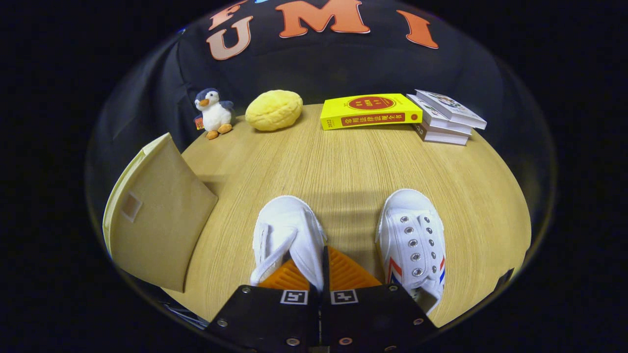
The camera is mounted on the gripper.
With the point at (401, 169) as zero, what's the depth of the plush penguin at (214, 113)? Give it in centimetres. Reply in plain English. Not visible? Then just say skip.
=> The gap is 15.1 centimeters.
Calculate the distance from the point at (399, 244) to the wooden table at (344, 166). Give it in centimetres. Reply in plain English. Not visible? Then just say skip.
=> About 19.1 centimeters.
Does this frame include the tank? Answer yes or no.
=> no
If I'm looking through this camera, how far away is the yellow book? Give it in centimetres. Reply in plain English. Not visible? Then just say skip.
=> It's about 34.3 centimeters away.
Give the pixel coordinates of a yellow bun-shaped cushion. Not visible? Then just say skip.
=> (274, 110)
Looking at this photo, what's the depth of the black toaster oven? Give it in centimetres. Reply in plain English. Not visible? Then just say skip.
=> skip
